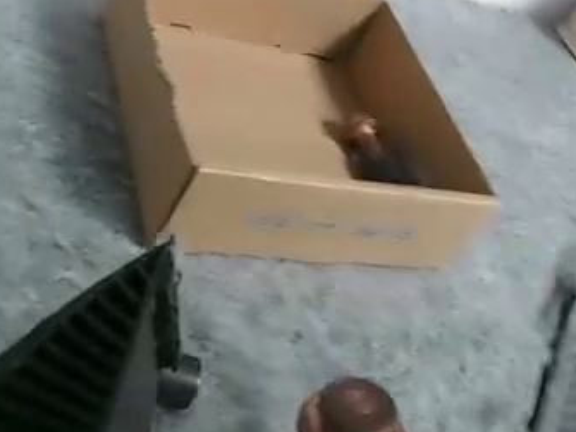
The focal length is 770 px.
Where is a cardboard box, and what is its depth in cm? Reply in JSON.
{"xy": [312, 233], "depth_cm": 32.2}
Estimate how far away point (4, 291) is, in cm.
26.7
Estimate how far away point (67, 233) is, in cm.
29.6
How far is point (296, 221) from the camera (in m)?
0.313
